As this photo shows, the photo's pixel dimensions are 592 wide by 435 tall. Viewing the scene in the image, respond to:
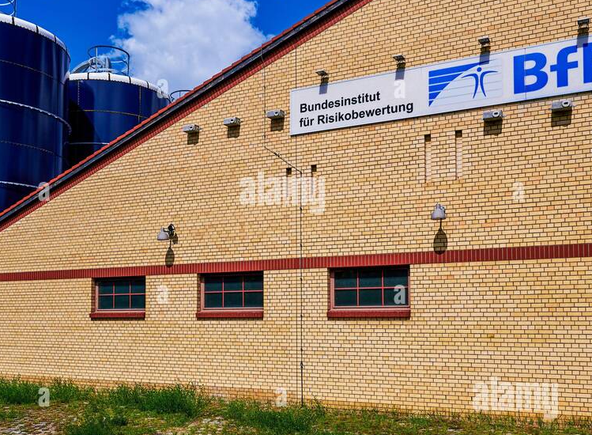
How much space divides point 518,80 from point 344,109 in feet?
11.2

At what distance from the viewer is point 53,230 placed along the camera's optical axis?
671 inches

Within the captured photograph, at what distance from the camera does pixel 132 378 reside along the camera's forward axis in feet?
50.4

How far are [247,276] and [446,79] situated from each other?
5.79m

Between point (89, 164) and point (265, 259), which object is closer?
point (265, 259)

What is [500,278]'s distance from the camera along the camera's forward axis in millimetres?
11703

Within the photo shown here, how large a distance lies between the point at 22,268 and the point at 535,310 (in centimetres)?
1291

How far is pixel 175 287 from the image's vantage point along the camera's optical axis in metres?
15.1

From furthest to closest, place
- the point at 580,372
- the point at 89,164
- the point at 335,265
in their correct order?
the point at 89,164 > the point at 335,265 > the point at 580,372

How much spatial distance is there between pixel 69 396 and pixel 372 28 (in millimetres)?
10495

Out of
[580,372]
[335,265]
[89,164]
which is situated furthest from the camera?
[89,164]

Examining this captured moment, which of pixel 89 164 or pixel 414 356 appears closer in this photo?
pixel 414 356

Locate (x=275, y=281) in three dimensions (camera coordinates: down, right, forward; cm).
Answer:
(134, -44, 1381)

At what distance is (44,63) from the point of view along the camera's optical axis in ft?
71.0

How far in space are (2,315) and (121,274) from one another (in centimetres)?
427

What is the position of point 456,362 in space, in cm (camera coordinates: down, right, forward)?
(262, 289, 1187)

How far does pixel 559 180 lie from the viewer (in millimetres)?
11393

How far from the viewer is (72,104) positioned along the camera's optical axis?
84.6ft

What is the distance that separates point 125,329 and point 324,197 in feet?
19.6

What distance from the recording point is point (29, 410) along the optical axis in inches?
538

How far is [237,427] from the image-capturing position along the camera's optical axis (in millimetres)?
11377

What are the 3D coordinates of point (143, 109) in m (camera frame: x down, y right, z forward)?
(-4.44, -6.30, 27.08)
